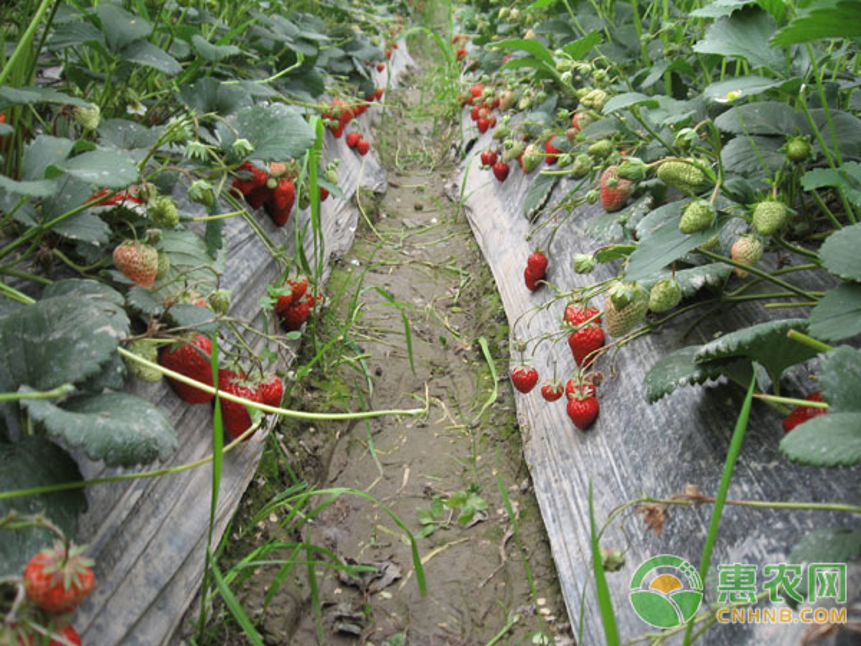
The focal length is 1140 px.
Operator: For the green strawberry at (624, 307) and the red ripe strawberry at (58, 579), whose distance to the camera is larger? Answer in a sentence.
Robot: The farther one is the green strawberry.
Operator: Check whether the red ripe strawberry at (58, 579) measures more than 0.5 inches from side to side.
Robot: Yes.
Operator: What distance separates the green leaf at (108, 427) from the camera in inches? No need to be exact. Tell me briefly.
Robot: 24 inches from the camera.
